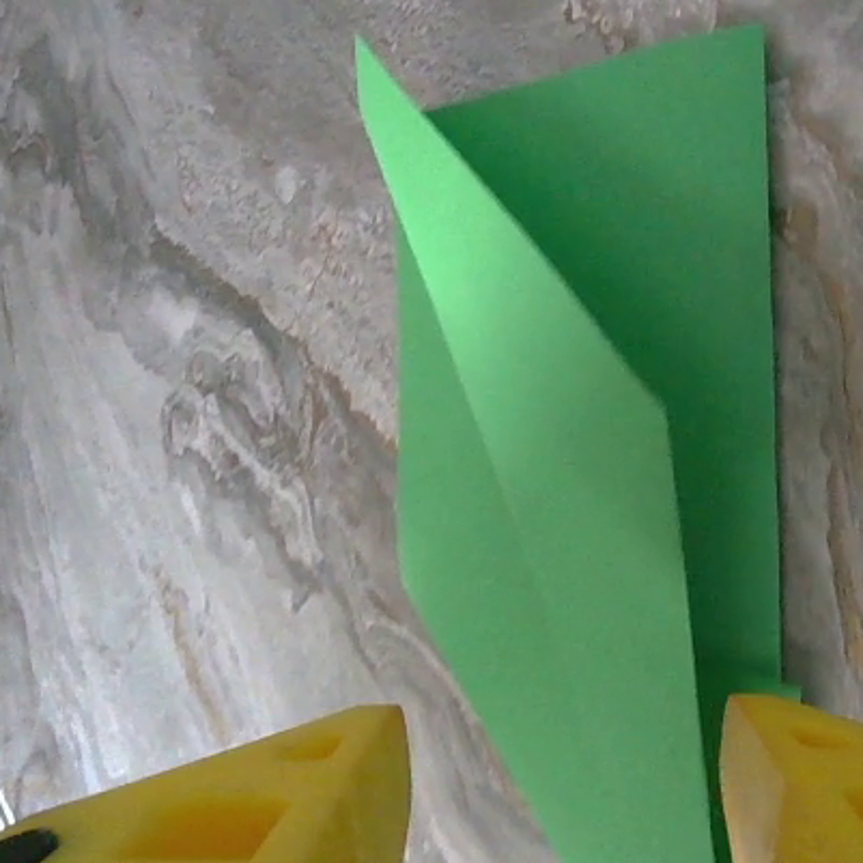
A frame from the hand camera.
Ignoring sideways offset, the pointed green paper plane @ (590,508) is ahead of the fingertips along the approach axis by 4 cm.
